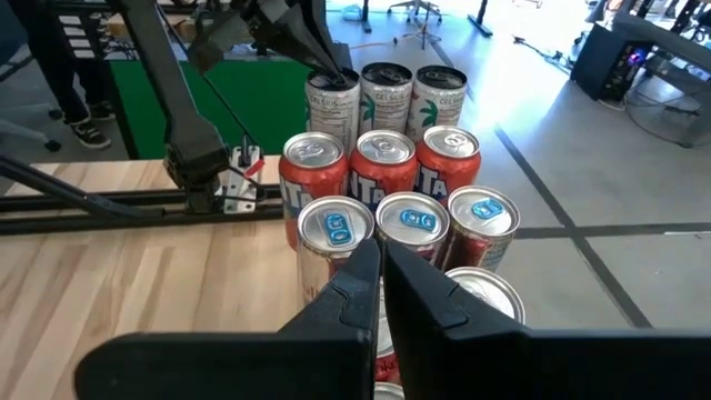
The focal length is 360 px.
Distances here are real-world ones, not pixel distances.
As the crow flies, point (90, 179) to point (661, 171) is 290.1 cm.
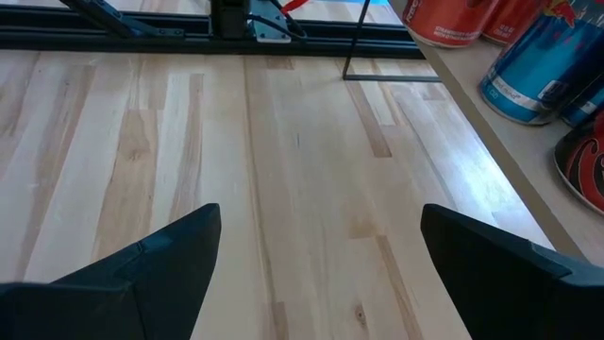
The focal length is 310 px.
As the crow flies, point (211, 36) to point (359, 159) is 27.1 cm.
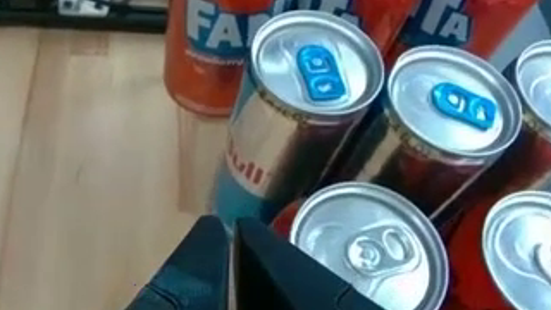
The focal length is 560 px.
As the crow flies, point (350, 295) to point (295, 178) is 17.2 cm.
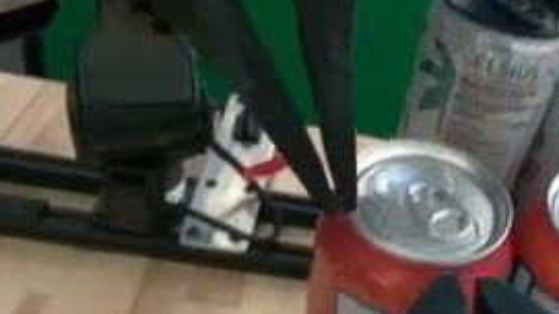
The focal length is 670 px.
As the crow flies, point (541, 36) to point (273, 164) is 37.0 cm.
